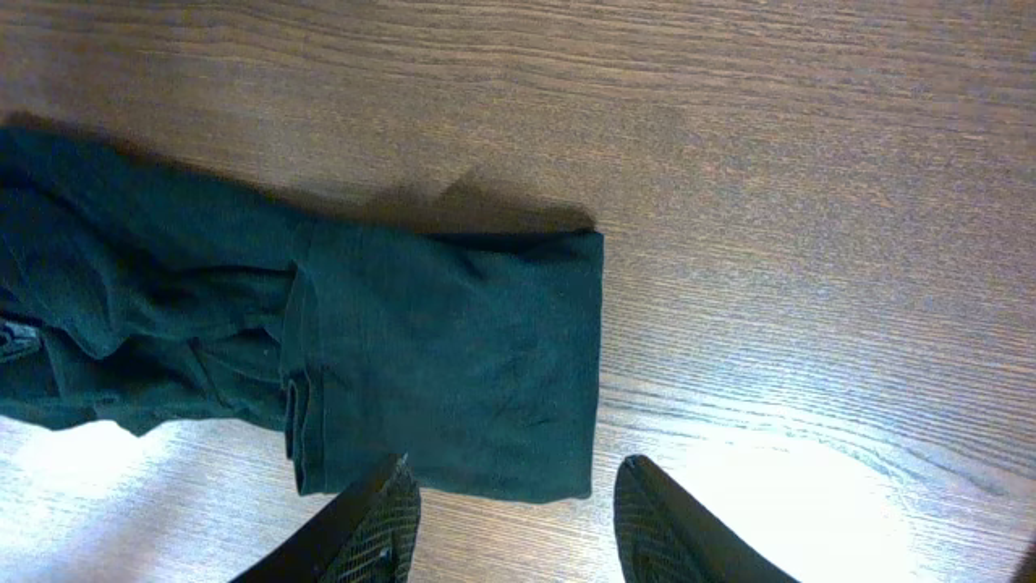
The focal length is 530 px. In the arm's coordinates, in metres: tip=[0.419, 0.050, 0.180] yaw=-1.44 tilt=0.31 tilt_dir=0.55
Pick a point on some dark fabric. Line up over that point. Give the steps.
Dark fabric: pixel (382, 340)
Spot straight below the gripper: (558, 310)
Error right in the image ≈ -0.091 m
Error up in the image ≈ -0.019 m
Image right, in the arm's axes = (cos(yaw), sin(yaw)) = (cos(-1.44), sin(-1.44)) = (0.130, -0.991)
Image up, in the arm's axes = (-sin(yaw), cos(yaw)) = (0.991, 0.130)
Move = error right × image right + error up × image up = -0.091 × (0.130, -0.991) + (-0.019) × (0.991, 0.130) = (-0.031, 0.088) m
Target = tip + move = (0.419, 0.050) + (-0.031, 0.088) = (0.388, 0.138) m
Distance to move = √((-0.031)² + 0.088²) = 0.093 m
Lined up to begin with (within 0.02 m)? 0.093 ≥ 0.02, so no
